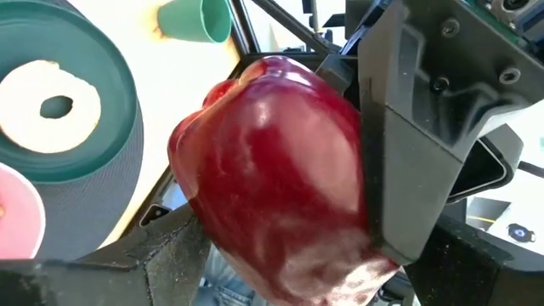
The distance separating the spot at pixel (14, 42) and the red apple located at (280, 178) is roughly 36.4 centimetres.
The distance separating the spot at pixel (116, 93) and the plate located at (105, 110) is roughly 2.9 centimetres.
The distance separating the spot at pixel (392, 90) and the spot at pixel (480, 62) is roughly 3.4 centimetres.
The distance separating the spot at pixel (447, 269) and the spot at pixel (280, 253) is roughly 4.5 centimetres.
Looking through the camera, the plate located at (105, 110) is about 37.4 centimetres away.
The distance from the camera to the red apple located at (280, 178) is 7.2 centimetres.
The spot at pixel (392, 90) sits 8.1 centimetres from the camera.
